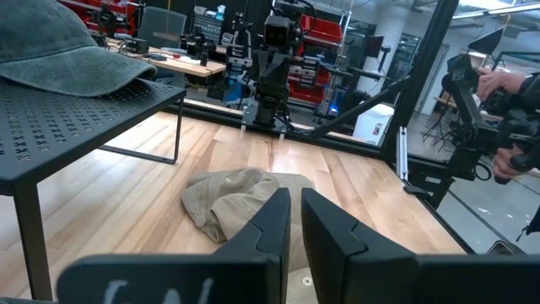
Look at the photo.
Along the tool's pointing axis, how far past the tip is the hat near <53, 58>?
24.2 centimeters
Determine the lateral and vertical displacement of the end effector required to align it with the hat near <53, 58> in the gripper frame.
left by 27.0 centimeters, up by 5.3 centimeters
